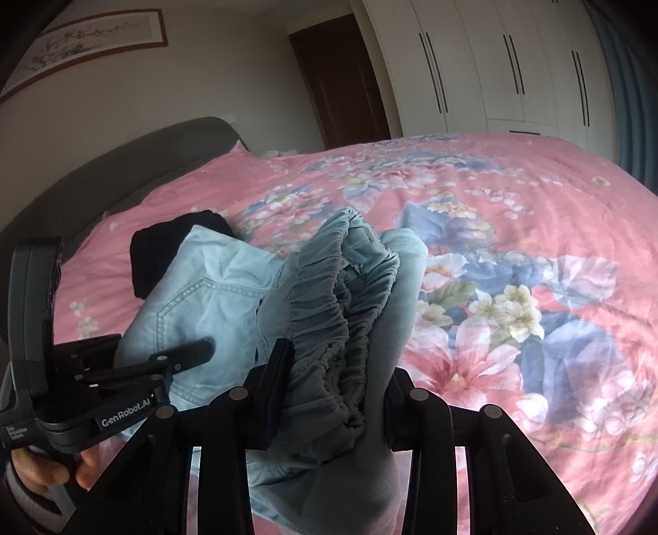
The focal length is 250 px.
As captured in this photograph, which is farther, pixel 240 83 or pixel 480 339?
pixel 240 83

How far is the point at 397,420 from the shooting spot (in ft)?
0.23

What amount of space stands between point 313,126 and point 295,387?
3.56 metres

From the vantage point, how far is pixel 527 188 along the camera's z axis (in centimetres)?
37.1

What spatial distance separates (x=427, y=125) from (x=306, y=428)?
2.39 meters

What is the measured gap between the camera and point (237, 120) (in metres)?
1.76

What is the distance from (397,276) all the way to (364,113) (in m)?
3.41

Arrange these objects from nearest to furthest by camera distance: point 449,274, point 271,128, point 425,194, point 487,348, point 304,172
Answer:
point 487,348 → point 449,274 → point 425,194 → point 304,172 → point 271,128

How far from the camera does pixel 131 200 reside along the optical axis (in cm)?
82.0

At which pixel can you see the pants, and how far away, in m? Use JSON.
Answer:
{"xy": [172, 243], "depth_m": 0.457}

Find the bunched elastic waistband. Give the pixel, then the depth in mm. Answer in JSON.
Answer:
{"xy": [329, 312], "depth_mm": 118}

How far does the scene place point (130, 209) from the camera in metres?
0.69

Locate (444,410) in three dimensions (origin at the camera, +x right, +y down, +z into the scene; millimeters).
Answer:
(36, 40, 66)

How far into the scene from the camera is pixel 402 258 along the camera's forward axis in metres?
0.14

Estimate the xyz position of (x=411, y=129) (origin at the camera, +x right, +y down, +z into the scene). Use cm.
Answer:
(74.1, -135.2, 186.1)

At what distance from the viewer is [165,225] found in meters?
0.50

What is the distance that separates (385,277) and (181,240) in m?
0.47

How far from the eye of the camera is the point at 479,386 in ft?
0.55

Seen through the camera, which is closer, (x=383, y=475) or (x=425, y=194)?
(x=383, y=475)
